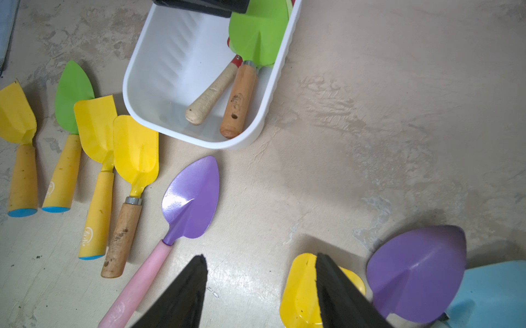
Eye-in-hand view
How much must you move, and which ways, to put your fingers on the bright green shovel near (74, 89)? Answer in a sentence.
Using the gripper's own axes, the move from the fingertips to the bright green shovel near (74, 89) is 11.3 inches to the left, 2.2 inches up and 9.2 inches forward.
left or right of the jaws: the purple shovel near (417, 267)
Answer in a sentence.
To reach the purple shovel near (417, 267), the hand has to go right.
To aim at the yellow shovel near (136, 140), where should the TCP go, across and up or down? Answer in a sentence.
The in-plane displacement between the gripper axis and the yellow shovel near (136, 140) amounts to 6.6 inches to the left and 0.1 inches up.
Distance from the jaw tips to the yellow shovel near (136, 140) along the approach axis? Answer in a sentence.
Measured along the approach axis, the fingertips are short of the yellow shovel near (136, 140) by 6.7 inches.
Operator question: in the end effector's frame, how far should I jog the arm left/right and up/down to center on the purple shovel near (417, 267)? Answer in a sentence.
Move the gripper 6.4 inches to the right and 3.5 inches down.
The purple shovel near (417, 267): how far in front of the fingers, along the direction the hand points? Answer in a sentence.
The forward distance from the fingertips along the tool axis to the purple shovel near (417, 267) is 2.6 inches.
